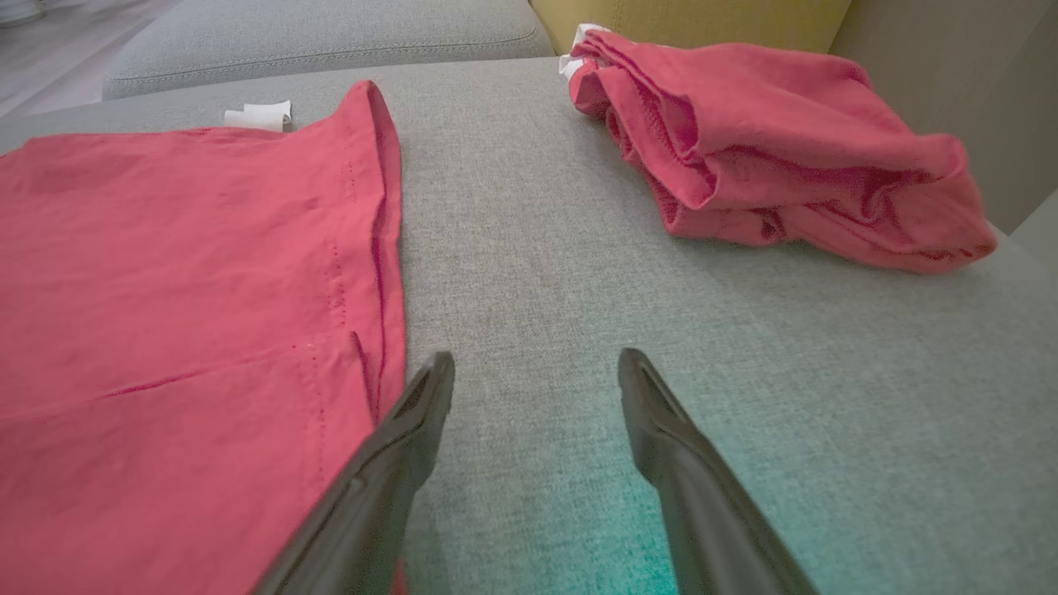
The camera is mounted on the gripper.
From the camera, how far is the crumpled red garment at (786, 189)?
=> about 0.138 m
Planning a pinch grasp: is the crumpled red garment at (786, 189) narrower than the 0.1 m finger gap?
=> no
